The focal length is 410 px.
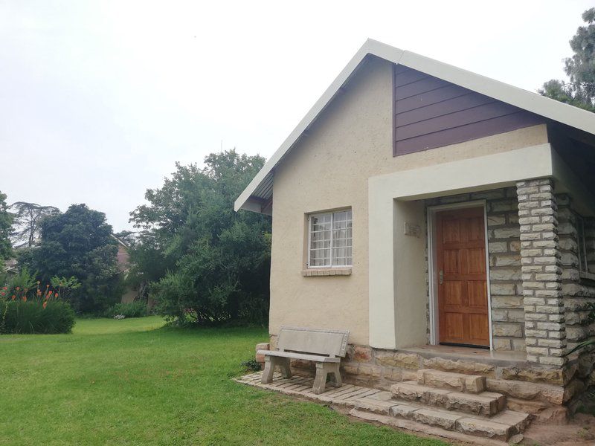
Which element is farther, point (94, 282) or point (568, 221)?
point (94, 282)

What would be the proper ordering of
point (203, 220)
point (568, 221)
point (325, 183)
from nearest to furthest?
1. point (568, 221)
2. point (325, 183)
3. point (203, 220)

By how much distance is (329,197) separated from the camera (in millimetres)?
7844

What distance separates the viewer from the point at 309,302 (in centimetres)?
777

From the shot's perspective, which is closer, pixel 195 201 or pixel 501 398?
pixel 501 398

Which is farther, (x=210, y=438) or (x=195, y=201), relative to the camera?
(x=195, y=201)

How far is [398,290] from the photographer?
6723 millimetres

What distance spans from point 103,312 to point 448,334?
1081 inches

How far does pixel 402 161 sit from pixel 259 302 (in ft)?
38.5

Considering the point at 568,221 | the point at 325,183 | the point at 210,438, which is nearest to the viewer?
the point at 210,438

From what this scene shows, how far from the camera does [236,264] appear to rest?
16.0m

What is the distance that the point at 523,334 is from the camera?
6.27 metres

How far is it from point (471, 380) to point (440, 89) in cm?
436

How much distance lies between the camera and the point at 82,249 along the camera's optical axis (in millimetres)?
31406

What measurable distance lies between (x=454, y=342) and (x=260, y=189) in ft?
16.5

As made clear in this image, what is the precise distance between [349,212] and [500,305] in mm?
2949

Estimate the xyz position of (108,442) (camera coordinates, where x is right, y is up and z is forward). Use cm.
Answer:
(-212, -246, 462)

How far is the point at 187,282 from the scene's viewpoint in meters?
15.5

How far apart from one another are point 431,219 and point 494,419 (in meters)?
3.56

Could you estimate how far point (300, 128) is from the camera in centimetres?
801

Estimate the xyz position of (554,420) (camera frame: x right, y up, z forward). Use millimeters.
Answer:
(3064, -2355, 4934)

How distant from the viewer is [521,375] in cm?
530

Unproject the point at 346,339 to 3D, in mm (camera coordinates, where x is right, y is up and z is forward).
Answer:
(813, -1942, 6902)
